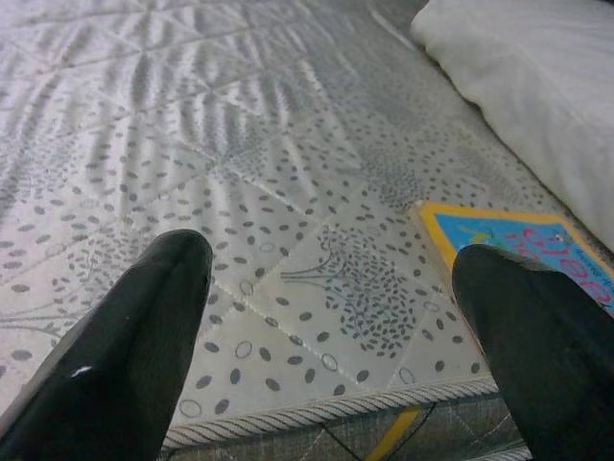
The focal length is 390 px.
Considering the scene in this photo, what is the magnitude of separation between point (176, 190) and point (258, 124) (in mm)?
132

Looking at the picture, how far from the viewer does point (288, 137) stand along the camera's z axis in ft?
1.26

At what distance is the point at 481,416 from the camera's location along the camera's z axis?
24.5 cm

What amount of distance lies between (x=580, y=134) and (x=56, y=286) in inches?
19.72

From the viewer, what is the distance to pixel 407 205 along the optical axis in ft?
1.17

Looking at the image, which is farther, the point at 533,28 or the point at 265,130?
the point at 533,28

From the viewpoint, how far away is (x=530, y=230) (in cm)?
37.4

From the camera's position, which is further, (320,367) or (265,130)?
(265,130)

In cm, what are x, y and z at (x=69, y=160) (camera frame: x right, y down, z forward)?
(-18.0, -5.2, 28.9)

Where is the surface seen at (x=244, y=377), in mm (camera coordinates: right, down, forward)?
(-36, 79, 209)

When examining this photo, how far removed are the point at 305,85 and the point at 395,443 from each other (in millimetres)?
399

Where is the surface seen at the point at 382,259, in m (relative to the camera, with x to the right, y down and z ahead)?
(0.055, 0.023, 0.297)

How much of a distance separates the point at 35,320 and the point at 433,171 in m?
0.36

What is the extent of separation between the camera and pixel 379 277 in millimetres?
283

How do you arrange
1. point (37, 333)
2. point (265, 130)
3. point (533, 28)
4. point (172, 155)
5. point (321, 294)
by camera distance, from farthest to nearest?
point (533, 28) → point (265, 130) → point (172, 155) → point (321, 294) → point (37, 333)

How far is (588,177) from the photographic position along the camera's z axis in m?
0.41

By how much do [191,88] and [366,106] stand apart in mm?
210

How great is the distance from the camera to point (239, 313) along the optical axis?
0.23 m

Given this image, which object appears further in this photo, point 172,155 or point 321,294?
point 172,155

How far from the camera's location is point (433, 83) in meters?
0.62

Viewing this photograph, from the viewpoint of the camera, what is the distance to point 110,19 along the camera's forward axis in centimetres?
47.5

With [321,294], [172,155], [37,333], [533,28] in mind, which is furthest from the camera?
[533,28]

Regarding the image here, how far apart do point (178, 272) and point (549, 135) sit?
0.50 m
